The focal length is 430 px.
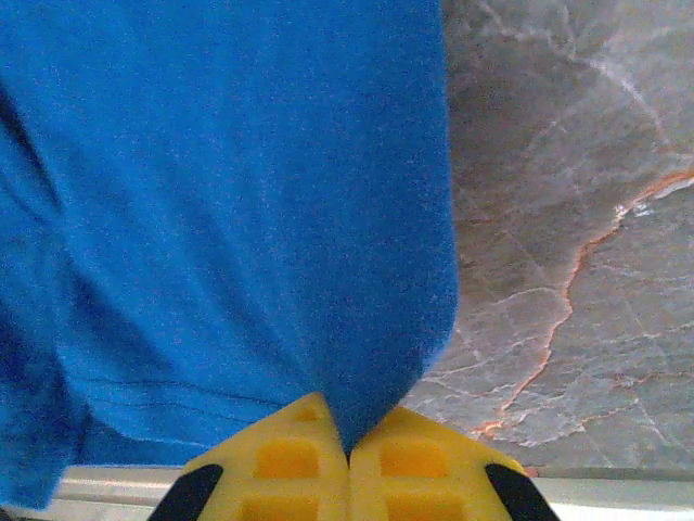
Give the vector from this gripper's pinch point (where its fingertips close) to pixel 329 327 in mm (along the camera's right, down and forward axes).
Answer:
(-6, -17, 19)

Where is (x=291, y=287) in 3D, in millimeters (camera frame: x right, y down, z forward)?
(-16, 8, 115)

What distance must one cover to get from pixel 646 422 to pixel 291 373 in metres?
0.097

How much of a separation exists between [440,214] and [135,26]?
0.084m

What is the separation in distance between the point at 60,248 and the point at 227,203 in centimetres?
6.7

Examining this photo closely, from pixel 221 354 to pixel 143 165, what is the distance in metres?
0.061

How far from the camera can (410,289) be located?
10.5 centimetres

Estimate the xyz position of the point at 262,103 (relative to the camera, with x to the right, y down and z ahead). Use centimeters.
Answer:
(-2.0, -3.5, 9.7)

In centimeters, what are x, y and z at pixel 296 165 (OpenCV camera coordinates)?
(-1.3, -2.2, 10.1)

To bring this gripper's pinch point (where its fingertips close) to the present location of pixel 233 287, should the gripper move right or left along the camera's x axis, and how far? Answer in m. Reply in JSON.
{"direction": "left", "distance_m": 0.035}

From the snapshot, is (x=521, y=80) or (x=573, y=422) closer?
(x=521, y=80)

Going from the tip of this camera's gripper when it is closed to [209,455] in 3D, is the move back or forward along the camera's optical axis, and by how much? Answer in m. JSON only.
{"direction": "back", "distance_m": 0.026}

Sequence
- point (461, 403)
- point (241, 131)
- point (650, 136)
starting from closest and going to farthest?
point (650, 136)
point (241, 131)
point (461, 403)

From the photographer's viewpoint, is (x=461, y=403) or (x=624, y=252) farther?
(x=461, y=403)

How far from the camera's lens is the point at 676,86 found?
7.6 cm

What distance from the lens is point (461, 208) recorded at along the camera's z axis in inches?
3.87

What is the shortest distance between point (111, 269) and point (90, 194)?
0.079 ft

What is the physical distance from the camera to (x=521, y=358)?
0.365 feet

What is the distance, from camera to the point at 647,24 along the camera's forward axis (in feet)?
0.239

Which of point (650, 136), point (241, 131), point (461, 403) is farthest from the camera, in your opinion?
point (461, 403)

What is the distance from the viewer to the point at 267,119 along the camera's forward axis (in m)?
0.099

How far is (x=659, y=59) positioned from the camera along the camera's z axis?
0.245ft

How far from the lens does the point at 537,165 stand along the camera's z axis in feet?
0.292

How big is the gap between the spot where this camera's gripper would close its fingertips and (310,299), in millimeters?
33

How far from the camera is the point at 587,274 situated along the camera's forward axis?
0.096 metres

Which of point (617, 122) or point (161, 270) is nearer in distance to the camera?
point (617, 122)
